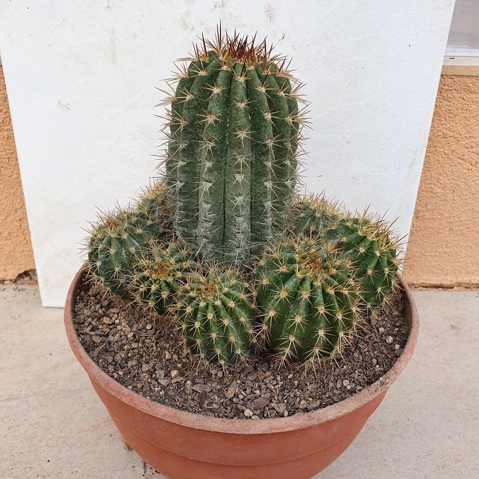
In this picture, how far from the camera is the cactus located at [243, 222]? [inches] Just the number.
25.5
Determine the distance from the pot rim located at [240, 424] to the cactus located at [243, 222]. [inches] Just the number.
6.6
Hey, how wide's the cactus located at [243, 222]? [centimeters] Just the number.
26.3
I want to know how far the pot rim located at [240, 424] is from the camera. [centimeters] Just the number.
58.8
